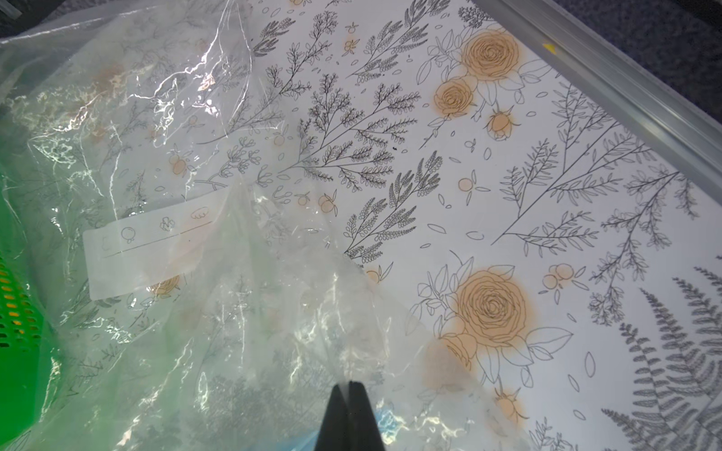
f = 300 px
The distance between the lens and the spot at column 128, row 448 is 210 millimeters.
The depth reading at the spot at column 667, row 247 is 189 millimeters.
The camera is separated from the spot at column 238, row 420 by 203 millimeters.
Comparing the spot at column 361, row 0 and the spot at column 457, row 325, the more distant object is the spot at column 361, row 0.
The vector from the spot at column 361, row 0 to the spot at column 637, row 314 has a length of 291 millimeters.
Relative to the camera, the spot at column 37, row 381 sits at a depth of 208 millimeters.
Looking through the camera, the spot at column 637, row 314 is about 183 millimeters away.
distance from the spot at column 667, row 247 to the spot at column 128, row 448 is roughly 376 millimeters
